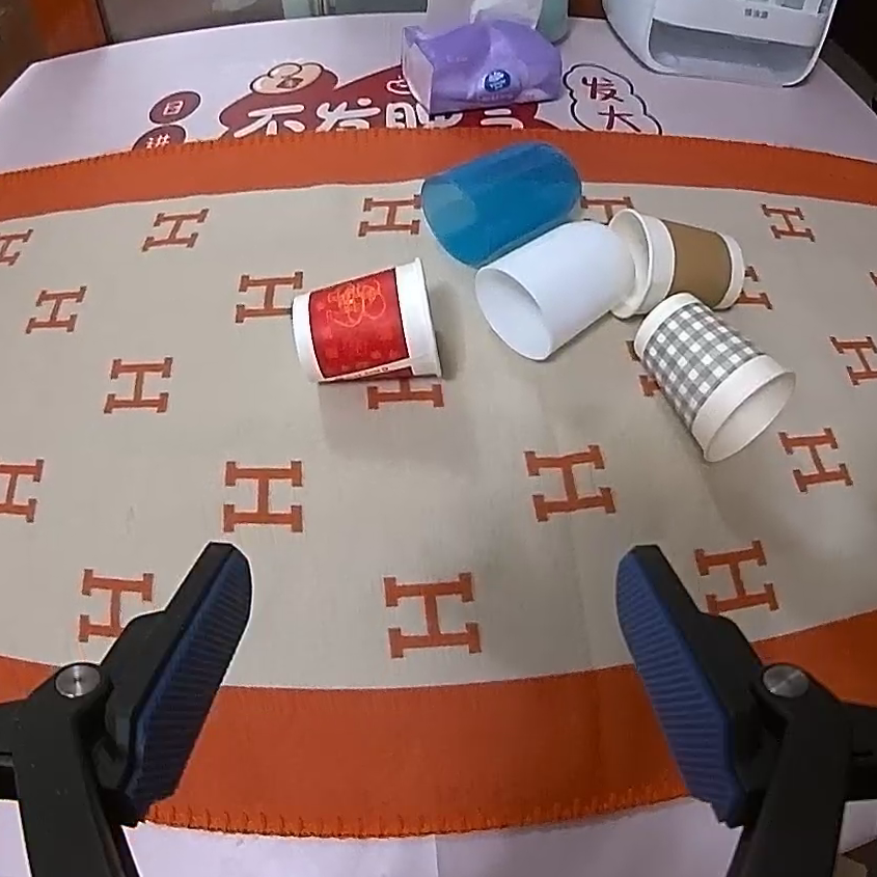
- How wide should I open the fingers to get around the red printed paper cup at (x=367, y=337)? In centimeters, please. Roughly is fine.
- 8 cm
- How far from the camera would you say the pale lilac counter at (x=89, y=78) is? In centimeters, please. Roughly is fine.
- 66 cm
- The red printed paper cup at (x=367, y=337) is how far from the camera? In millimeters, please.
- 363 mm
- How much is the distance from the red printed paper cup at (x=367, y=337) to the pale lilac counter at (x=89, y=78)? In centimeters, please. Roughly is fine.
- 62 cm
